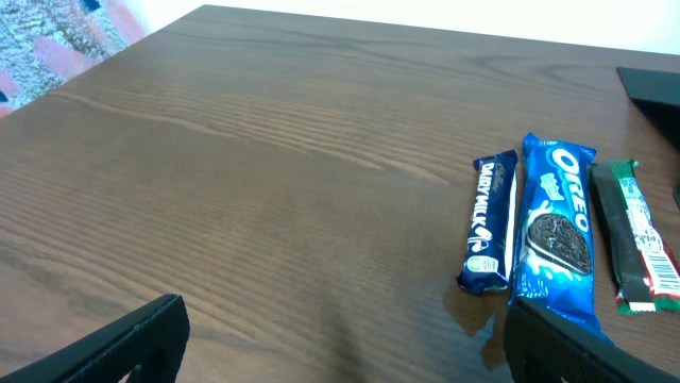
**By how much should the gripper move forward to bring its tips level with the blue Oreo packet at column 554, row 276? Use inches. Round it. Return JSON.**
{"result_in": 3}

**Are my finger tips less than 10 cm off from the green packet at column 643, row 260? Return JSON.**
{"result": false}

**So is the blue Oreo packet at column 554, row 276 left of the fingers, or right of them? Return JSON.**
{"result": "right"}

